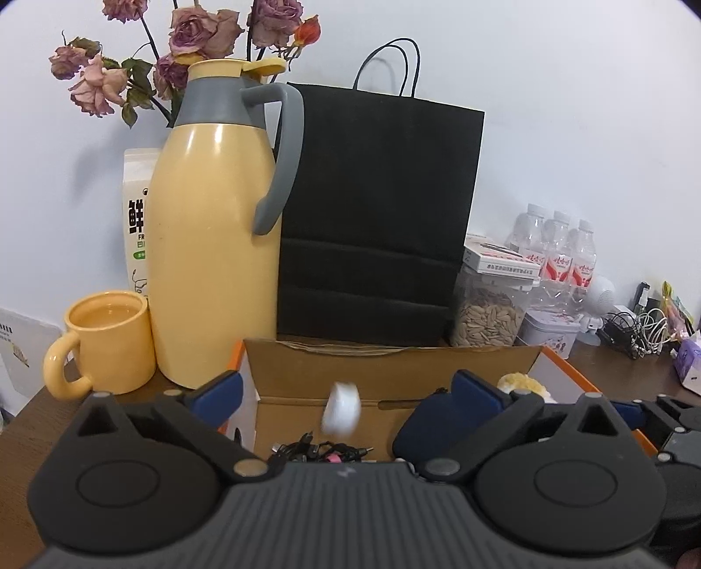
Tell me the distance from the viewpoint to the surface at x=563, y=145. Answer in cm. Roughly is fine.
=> The camera is 46cm from the surface at x=563, y=145.
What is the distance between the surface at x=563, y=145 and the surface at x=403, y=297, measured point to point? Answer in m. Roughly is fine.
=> Best guess: 0.42m.
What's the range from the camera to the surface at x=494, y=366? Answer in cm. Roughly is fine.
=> It's roughly 33cm from the lens.
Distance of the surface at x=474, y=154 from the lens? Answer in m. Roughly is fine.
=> It's about 0.36m away.
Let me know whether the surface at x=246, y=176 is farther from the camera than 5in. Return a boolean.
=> True
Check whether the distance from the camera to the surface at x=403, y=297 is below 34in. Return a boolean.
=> True
